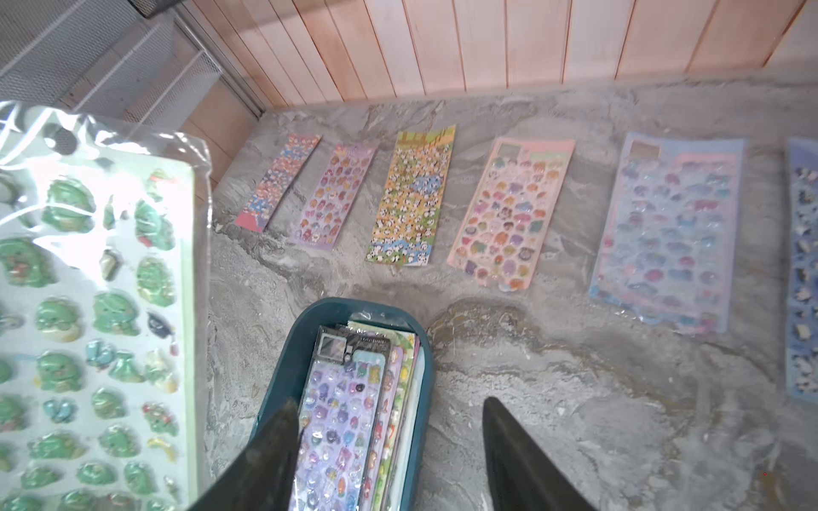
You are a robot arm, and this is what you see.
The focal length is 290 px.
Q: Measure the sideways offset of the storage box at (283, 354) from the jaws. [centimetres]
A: 12.1 cm left.
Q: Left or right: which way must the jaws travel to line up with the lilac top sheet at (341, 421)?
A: Left.
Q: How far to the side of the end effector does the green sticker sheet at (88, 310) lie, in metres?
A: 0.135 m left.
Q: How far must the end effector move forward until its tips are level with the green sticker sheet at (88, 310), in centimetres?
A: 3.9 cm.
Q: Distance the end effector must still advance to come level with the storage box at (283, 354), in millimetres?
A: 170 mm.
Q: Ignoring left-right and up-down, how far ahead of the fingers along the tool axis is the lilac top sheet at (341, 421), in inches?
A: 5.2 in.
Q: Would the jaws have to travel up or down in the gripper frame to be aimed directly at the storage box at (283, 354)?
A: Down.
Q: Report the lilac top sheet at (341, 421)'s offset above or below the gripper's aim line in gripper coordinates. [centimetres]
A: 19.6 cm down.
